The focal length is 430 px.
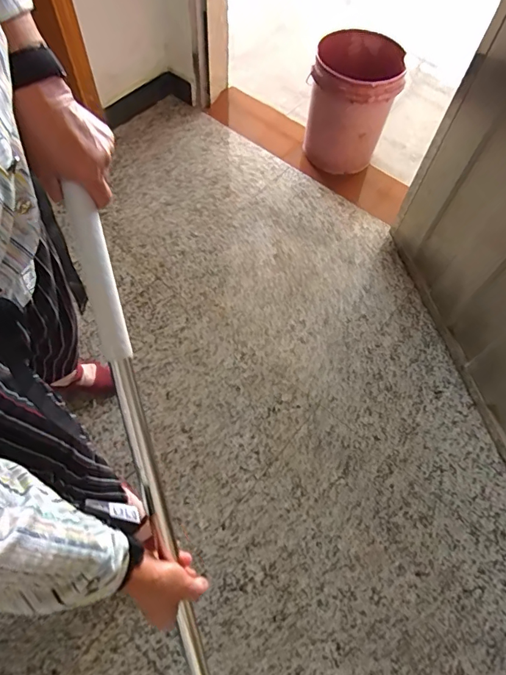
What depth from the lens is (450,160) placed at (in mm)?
1182

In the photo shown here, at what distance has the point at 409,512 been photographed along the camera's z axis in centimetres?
102.9

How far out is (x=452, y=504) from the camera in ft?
3.422

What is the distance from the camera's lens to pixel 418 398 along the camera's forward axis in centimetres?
116.6

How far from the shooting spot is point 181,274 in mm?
1303

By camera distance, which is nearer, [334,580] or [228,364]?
[334,580]

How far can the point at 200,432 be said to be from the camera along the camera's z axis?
1084 mm

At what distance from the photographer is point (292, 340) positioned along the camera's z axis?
1.224 meters

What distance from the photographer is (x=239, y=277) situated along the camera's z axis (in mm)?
1306

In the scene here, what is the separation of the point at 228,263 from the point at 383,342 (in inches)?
20.18

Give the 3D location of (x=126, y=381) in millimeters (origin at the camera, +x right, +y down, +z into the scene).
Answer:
(-134, 47, 459)

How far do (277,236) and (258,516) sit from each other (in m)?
0.834

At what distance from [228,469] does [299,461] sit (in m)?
0.176

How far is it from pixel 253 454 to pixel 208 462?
11.1 cm

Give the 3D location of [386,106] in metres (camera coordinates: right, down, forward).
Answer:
(0.408, -0.703, 1.323)

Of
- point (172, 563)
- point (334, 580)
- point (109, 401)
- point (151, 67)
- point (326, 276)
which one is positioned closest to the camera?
point (172, 563)

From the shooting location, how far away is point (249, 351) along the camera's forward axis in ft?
3.955

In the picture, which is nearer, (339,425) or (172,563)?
(172,563)

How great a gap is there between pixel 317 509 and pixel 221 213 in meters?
0.943

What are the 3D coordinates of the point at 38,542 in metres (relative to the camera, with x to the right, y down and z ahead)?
(-0.160, 0.153, 0.323)

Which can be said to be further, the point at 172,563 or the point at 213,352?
the point at 213,352

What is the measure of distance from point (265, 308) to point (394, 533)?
0.662 metres

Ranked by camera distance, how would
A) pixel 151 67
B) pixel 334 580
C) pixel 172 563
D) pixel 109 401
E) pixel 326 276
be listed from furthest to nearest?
pixel 151 67 > pixel 326 276 > pixel 109 401 > pixel 334 580 > pixel 172 563
